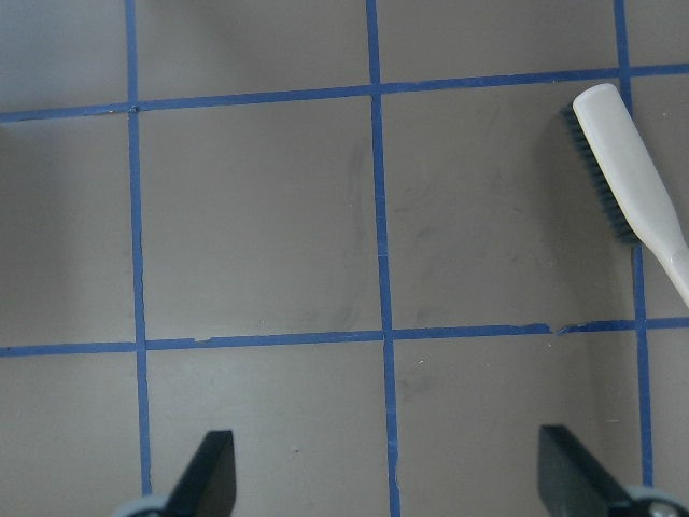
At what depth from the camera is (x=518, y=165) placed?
1.568ft

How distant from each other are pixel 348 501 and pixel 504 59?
17.89 inches

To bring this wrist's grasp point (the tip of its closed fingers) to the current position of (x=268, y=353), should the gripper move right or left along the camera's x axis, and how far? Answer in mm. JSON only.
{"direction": "left", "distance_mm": 92}

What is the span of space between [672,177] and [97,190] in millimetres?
560

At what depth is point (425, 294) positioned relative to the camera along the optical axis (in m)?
0.483

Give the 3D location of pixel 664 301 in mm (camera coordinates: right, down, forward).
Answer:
(297, 43, 469)

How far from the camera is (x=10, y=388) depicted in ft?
1.654

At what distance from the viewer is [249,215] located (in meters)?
0.493

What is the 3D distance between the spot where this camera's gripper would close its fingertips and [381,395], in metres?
0.334

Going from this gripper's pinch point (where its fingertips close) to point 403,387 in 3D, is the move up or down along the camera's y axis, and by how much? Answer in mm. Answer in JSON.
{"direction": "down", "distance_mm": 68}

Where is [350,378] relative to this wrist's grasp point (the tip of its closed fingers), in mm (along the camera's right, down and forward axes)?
(-11, 61, 327)

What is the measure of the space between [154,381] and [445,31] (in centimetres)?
44.8

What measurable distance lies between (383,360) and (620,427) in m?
0.233

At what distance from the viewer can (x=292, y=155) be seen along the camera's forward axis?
1.610 feet

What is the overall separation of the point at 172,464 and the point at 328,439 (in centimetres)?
15.9

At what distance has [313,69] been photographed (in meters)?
0.490

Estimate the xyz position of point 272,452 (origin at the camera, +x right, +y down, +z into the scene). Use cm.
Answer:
(-7.7, 19.5, 49.0)

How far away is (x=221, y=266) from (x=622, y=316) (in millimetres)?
390

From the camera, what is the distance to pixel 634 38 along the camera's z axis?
47.1 centimetres

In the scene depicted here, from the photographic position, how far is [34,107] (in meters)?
0.506

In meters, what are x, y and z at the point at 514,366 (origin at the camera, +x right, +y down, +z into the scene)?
(0.156, 0.107, 0.478)

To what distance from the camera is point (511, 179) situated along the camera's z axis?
47.8 cm
